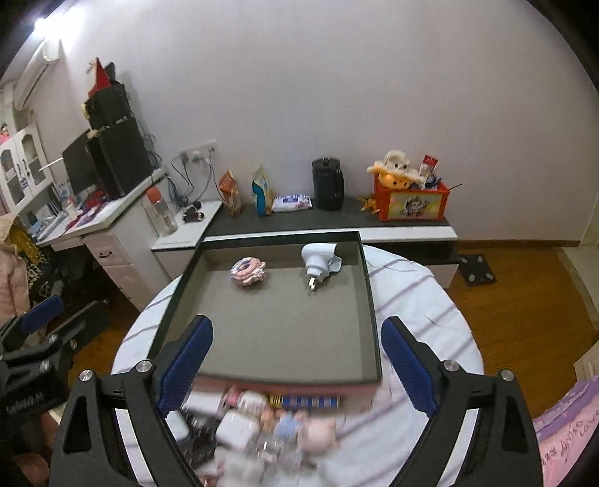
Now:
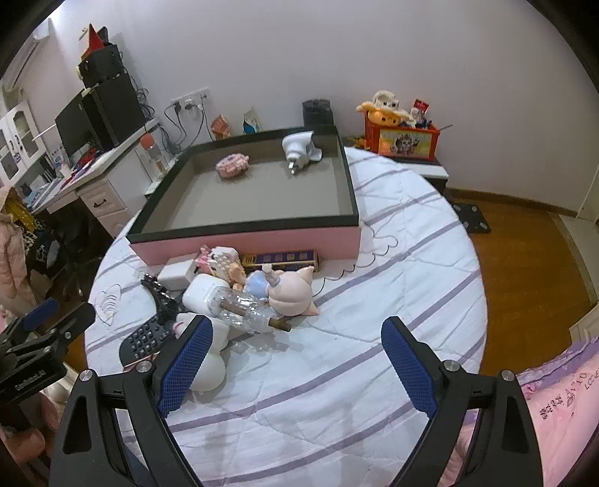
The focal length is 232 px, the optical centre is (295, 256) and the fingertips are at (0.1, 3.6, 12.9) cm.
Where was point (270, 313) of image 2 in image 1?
[300, 456]
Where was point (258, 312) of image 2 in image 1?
[289, 455]
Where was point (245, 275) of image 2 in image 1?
[274, 418]
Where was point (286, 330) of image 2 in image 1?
[313, 468]
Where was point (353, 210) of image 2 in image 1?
[378, 368]
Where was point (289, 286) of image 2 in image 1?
[316, 437]
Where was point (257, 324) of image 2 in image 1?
[289, 466]
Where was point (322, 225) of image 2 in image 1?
[345, 384]
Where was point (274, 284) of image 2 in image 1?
[304, 435]
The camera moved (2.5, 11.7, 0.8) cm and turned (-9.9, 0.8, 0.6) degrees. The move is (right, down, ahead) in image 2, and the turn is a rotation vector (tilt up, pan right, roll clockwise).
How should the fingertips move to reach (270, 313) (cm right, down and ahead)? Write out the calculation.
Match in image 1: (300, 456)
Lens distortion: too large to triangulate
Depth: about 18.5 cm
Right of the camera: about -2.0 cm
Down from the camera: about 4.7 cm
Offset = (right, down, depth) - fingertips = (-2.0, 4.7, 18.5) - (0.1, 3.6, 12.9) = (-2.1, 1.1, 5.6) cm
If I closed now, would that point be between the fingertips? no
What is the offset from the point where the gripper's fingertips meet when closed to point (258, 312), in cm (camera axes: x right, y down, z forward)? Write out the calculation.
Match in image 1: (289, 455)
Lens distortion: too large to triangulate
Depth: about 18.6 cm
Right of the camera: about -3.1 cm
Down from the camera: about 4.6 cm
Offset = (right, down, depth) - fingertips = (-3.1, 4.6, 18.6) - (0.1, 3.6, 12.9) = (-3.2, 1.0, 5.7) cm
If I closed now, would that point be between the fingertips? no
